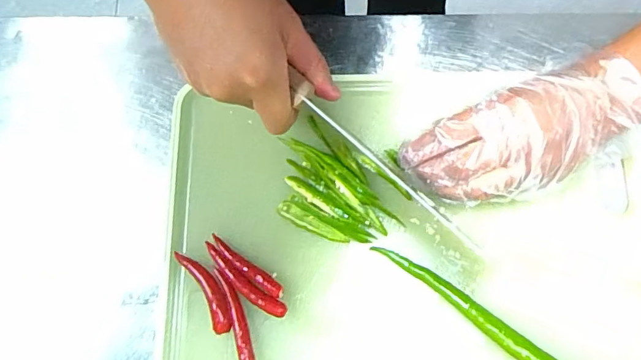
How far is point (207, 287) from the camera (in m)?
0.33
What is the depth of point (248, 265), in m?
0.33
